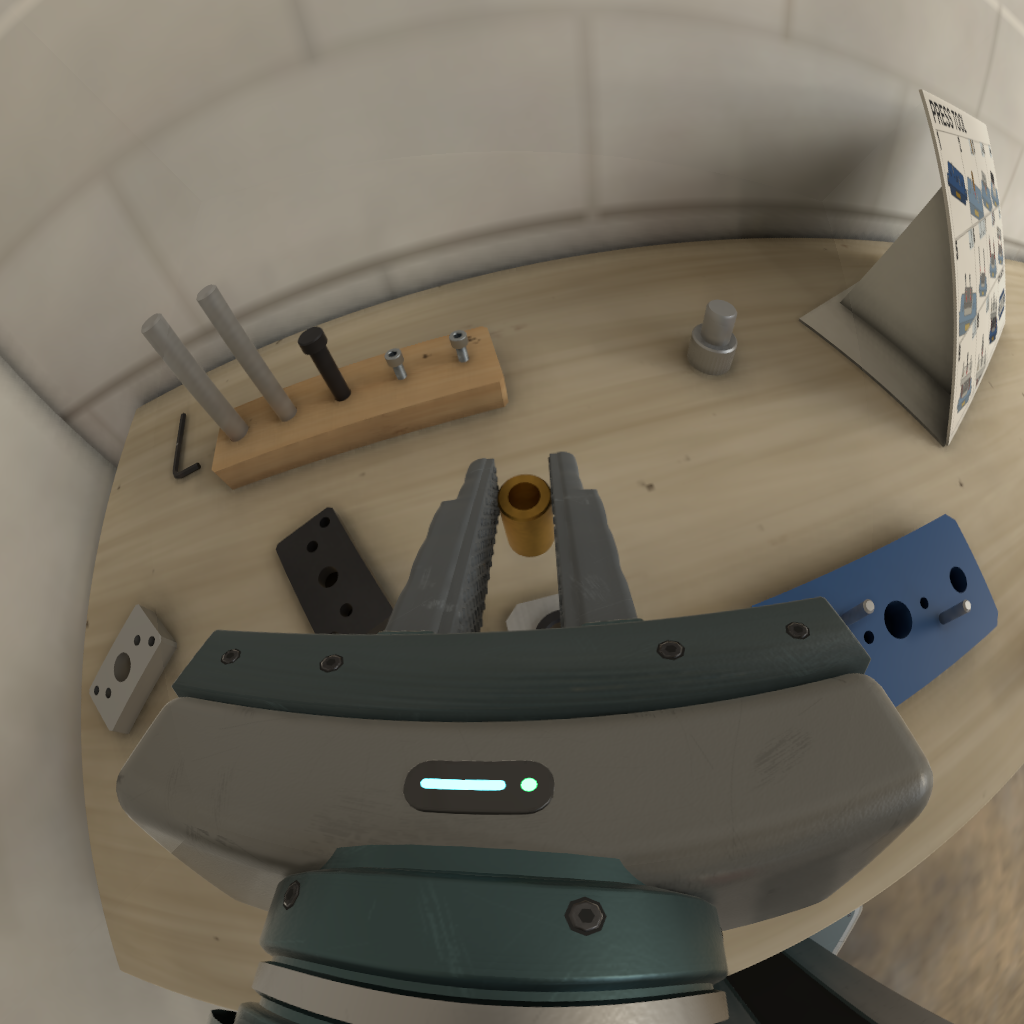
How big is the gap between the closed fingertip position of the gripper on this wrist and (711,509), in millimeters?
150

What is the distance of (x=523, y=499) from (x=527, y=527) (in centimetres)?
2.1

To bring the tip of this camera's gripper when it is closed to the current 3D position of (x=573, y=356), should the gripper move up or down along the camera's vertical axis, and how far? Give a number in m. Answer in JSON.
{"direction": "up", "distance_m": 0.116}

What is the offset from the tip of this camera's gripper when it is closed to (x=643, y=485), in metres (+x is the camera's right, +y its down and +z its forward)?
(0.083, -0.003, 0.093)

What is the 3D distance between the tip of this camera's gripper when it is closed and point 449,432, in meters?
0.151

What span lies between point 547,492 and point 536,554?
0.039 meters

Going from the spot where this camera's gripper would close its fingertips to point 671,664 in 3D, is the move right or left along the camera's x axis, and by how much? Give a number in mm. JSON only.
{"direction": "right", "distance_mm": 20}

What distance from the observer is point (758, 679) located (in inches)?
2.37

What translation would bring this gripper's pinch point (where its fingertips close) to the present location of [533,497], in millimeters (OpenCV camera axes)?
(4, 8, 4)

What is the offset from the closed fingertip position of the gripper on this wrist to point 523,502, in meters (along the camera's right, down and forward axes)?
(0.000, 0.010, 0.009)

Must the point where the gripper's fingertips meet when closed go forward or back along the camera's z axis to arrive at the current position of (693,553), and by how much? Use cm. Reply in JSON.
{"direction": "forward", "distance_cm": 6.5}

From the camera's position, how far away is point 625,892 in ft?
0.108

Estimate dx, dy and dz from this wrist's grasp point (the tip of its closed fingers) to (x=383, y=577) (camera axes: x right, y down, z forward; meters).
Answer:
(-0.089, 0.057, 0.082)

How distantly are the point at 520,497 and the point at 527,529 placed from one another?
19mm

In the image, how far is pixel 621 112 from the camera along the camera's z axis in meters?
0.314

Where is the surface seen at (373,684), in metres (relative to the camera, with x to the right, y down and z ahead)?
(-0.023, 0.028, 0.070)

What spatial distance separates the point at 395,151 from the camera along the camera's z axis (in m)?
0.314

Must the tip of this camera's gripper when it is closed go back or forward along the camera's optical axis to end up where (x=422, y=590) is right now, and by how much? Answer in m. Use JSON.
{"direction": "back", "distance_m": 0.095}

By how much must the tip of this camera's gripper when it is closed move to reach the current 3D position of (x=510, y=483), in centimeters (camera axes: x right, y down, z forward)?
(-0.6, 0.2, -0.6)

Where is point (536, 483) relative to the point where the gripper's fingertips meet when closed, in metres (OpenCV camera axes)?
(0.005, 0.002, -0.007)
